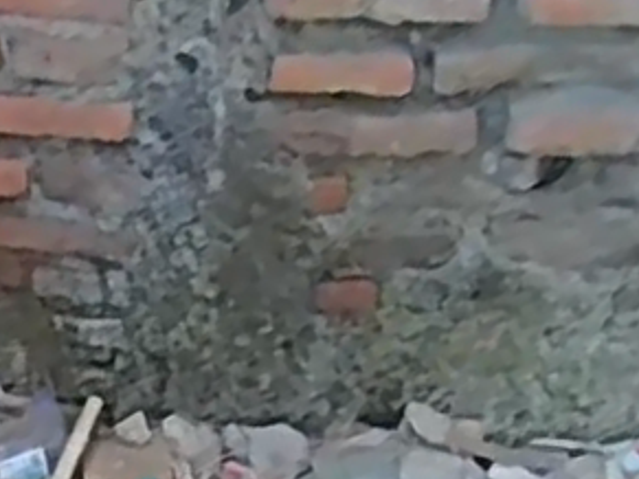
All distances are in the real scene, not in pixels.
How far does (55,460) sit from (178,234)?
0.918 ft

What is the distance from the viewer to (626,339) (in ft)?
5.360

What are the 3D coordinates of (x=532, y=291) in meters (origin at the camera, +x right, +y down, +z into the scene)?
(0.241, 0.059, 1.587)

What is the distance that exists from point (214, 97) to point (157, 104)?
5.9 centimetres

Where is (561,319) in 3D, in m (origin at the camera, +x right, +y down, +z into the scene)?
(0.278, 0.093, 1.615)

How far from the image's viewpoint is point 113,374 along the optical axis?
5.088 ft

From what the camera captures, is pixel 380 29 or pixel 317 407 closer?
pixel 380 29

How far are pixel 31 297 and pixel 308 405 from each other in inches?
13.38

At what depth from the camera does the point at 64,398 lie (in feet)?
5.094

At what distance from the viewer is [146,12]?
4.386 feet

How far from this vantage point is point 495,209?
5.004 ft

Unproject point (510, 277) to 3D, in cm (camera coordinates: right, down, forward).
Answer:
(21.4, 4.3, 156.9)

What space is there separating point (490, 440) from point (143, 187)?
535 millimetres

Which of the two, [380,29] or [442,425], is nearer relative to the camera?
[380,29]

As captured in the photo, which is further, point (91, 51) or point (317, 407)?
point (317, 407)

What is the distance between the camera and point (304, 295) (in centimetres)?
151.8

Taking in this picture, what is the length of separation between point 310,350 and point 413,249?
0.162 metres

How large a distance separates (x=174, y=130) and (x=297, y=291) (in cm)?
23.8

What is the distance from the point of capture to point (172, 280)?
1.483 metres

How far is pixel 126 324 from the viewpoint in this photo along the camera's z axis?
1.516m

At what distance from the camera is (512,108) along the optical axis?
151.0 centimetres
